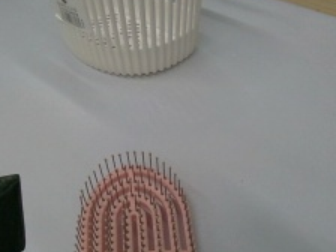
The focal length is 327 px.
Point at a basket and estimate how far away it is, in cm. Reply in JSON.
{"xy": [128, 26], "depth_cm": 26.5}
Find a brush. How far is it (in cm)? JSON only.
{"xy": [140, 243], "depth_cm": 19.4}
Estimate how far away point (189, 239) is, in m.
0.199
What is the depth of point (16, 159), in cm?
25.7
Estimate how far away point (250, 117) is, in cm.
26.5
